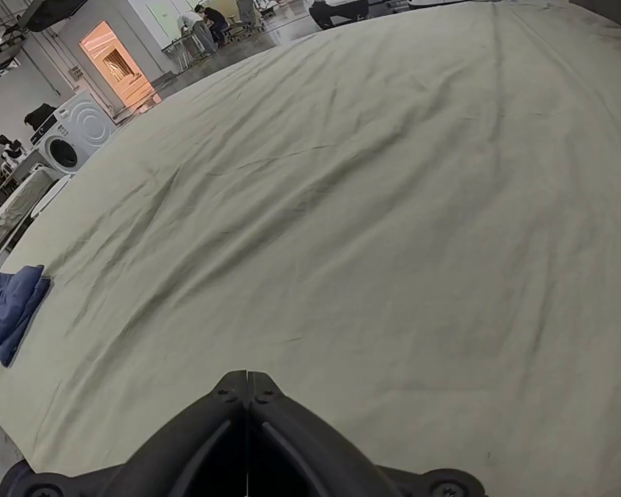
What's the range from the camera to the surface at <160, 81> in centimeters? 590.5 cm.
Between the surface at <137, 120> and the surface at <100, 20>, what's closest to the camera? The surface at <137, 120>.
Compute the depth of the surface at <73, 143> in camera coordinates. [centimeters] 194.1 cm.
Quick one: depth of the surface at <277, 238> in centimeters? 22.7 cm.
So which is further, the surface at <393, 21> or the surface at <221, 226>? The surface at <393, 21>.
